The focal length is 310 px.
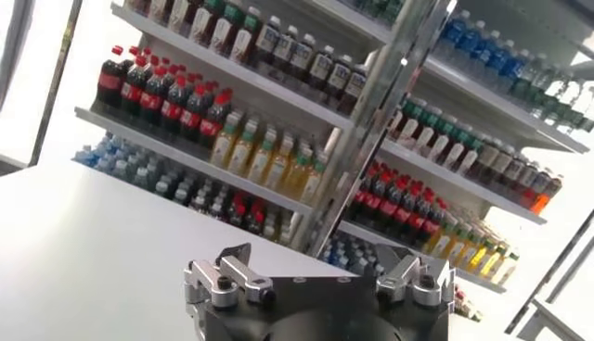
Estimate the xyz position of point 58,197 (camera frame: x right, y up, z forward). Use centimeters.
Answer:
(-35.3, -3.3, 45.0)

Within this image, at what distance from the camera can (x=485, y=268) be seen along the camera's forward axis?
1342mm

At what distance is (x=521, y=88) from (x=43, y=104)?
2283mm

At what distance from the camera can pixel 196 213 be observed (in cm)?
58.6

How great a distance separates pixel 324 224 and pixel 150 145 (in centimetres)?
67.0

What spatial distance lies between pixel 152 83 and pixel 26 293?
2.865 feet

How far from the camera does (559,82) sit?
1.248 m

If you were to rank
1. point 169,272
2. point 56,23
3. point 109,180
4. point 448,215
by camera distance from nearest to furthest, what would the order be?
point 169,272, point 109,180, point 448,215, point 56,23

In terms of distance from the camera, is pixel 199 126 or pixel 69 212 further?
pixel 199 126

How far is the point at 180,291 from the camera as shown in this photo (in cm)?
39.3

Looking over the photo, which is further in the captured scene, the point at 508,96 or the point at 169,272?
the point at 508,96

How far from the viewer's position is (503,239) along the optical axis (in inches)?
54.17

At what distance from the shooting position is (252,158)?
114.1 cm

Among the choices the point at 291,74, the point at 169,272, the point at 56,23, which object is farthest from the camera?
the point at 56,23

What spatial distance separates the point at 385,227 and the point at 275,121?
2.173 feet

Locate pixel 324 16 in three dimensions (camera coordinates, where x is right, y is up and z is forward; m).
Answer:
(0.105, 0.614, 1.173)

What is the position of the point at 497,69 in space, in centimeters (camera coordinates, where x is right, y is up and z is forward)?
(79.4, 42.0, 120.5)

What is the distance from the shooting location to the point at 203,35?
104.4cm

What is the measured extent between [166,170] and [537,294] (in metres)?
1.628

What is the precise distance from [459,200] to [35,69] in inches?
91.89

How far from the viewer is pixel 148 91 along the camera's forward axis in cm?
103.2

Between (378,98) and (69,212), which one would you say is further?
(378,98)

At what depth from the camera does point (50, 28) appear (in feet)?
4.979
